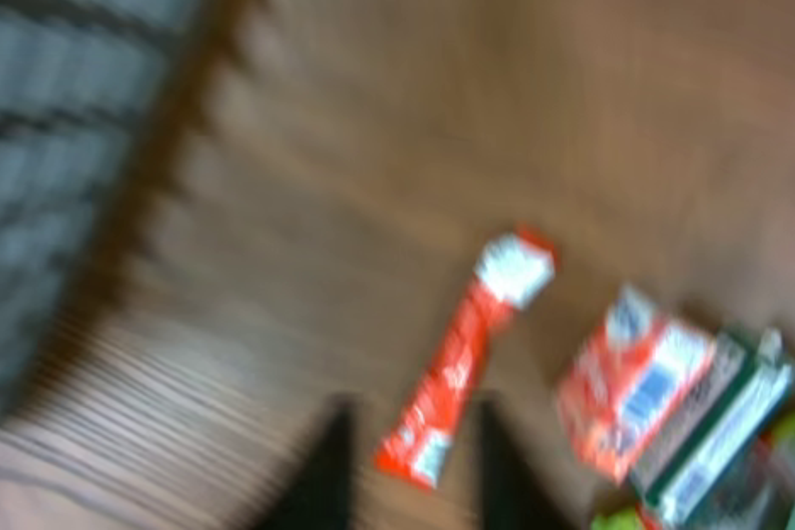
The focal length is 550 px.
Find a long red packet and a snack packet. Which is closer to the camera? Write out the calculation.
Long red packet: at (513, 269), depth ≈ 27.0 cm
Snack packet: at (646, 357), depth ≈ 23.2 cm
Comparison: 23.2 < 27.0
Answer: snack packet
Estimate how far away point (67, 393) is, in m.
0.309
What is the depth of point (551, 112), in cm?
26.4
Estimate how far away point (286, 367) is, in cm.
29.8
